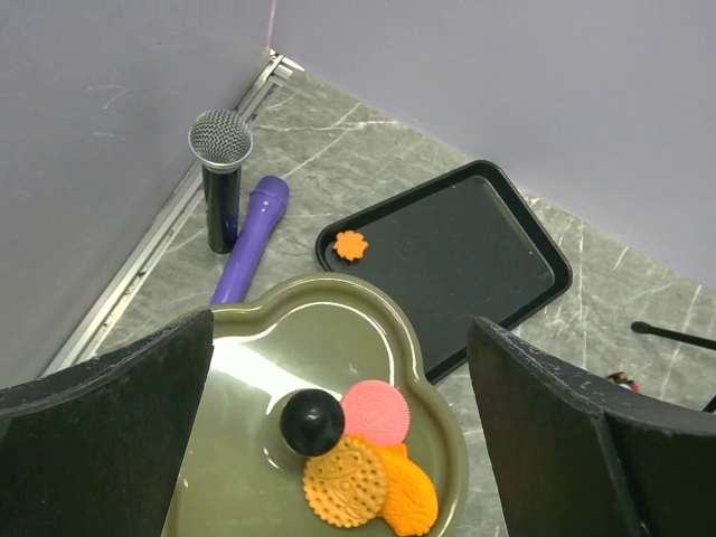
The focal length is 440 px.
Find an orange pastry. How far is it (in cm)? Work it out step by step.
Position in the image: (351, 245)
Endpoints: (336, 241), (365, 250)
Size in the image = √((365 - 336)² + (250 - 241)²) = 30 px
True size ≈ 4.0 cm
Depth = focal length × true size / size in the image = 440 × 4.0 / 30 = 58.7 cm
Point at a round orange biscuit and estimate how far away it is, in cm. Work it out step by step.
Position in the image: (344, 480)
Endpoints: (311, 508), (383, 460)
Size in the image = √((383 - 311)² + (508 - 460)²) = 87 px
True size ≈ 4.7 cm
Depth = focal length × true size / size in the image = 440 × 4.7 / 87 = 23.8 cm
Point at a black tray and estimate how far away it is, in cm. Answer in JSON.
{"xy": [459, 251], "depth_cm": 64.3}
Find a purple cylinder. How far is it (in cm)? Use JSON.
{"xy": [270, 196], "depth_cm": 54.6}
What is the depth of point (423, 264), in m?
0.619
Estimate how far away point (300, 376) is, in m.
0.271
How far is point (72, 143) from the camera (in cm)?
34.9
